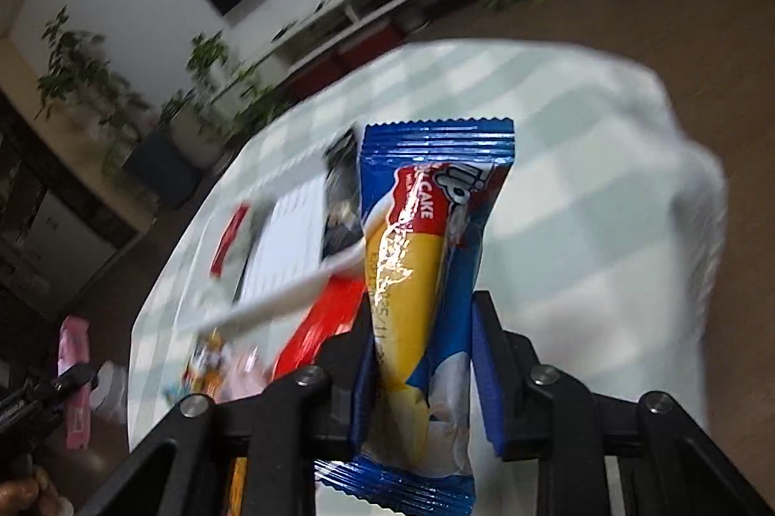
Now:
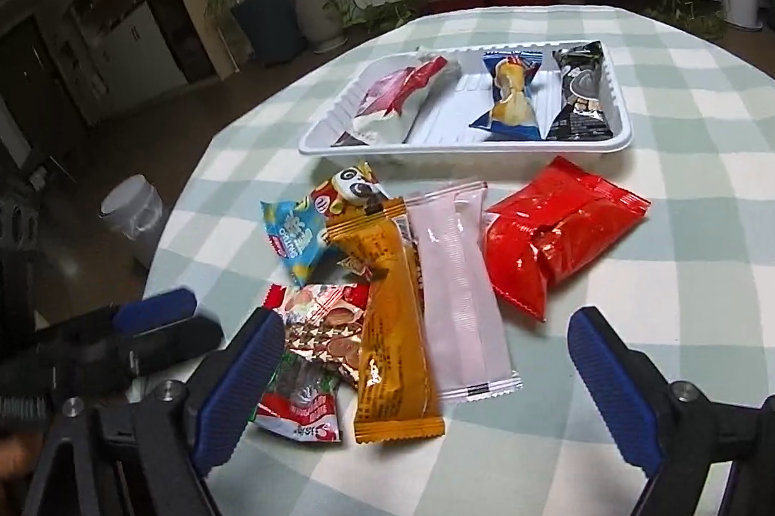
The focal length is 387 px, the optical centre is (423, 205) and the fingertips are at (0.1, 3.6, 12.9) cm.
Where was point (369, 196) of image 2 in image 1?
[215, 367]
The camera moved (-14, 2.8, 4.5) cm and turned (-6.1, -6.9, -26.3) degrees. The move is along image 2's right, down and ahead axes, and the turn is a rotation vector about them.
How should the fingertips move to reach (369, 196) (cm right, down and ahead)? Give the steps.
In image 1: (215, 367)
Lens distortion: too large to triangulate
Depth by eye ≈ 24.4 cm
Right of the camera = (x - centre x) * depth / focal length = (369 - 423) * 24.4 / 387 = -3.4 cm
Down from the camera = (y - centre y) * depth / focal length = (196 - 205) * 24.4 / 387 = -0.6 cm
From the fingertips = (right, down, depth) - fingertips = (-3.4, -0.6, 24.4) - (0.1, 3.6, 12.9) = (-3.5, -4.2, 11.5) cm
Between the fingers? no
